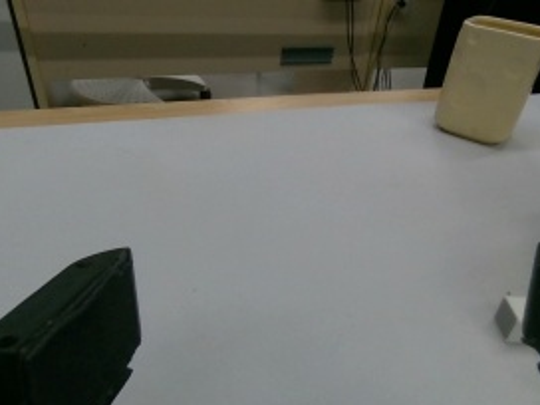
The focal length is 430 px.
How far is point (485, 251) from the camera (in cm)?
30.6
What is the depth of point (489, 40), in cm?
40.4
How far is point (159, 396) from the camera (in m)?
0.193
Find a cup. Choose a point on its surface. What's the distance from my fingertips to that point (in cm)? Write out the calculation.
Where the fingertips would meet: at (323, 266), depth: about 11.4 cm
Cup: at (493, 80), depth: about 42.0 cm
Ahead = object depth - fingertip depth = 42.0 - 11.4 = 30.6 cm
Right of the fingertips: about 19.3 cm
Down from the fingertips: about -16.3 cm
Distance = sqrt(ahead^2 + right^2 + down^2) = sqrt(30.6^2 + 19.3^2 + (-16.3)^2) = 39.7 cm
